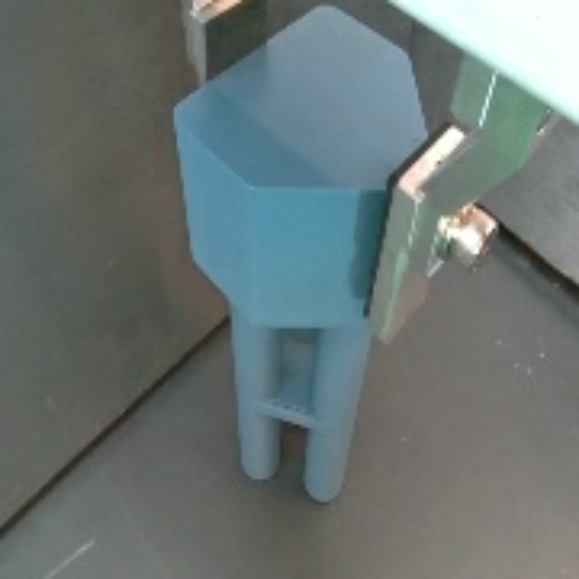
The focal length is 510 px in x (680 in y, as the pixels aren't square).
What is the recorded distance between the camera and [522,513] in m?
0.243

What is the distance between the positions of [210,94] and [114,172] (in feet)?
0.356

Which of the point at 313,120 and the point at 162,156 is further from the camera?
the point at 162,156

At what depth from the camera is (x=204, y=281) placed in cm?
26.7

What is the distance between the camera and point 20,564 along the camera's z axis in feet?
0.704

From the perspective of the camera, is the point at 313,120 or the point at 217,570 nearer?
the point at 313,120

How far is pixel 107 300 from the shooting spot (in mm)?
239

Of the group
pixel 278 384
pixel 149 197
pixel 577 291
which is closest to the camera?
pixel 278 384

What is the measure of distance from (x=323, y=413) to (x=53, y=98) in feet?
0.519

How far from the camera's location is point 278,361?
216 mm

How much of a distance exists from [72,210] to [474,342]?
22.0 cm

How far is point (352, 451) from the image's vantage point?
0.253 meters

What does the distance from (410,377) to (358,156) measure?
0.156 meters

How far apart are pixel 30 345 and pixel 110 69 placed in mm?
103

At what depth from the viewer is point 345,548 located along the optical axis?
22.9cm

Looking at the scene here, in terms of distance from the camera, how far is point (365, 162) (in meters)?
0.140

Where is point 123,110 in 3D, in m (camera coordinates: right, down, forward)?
(-0.079, -0.064, 0.242)

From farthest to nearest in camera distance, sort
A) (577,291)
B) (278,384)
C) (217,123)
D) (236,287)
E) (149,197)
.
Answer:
1. (577,291)
2. (149,197)
3. (278,384)
4. (236,287)
5. (217,123)

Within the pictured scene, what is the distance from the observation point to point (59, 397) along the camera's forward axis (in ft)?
0.744

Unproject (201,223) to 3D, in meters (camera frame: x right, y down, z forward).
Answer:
(-0.028, -0.016, 0.160)

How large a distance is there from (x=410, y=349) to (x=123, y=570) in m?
0.171

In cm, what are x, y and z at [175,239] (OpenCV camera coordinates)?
(-5.9, -1.9, 25.8)

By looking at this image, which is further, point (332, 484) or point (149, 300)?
point (149, 300)
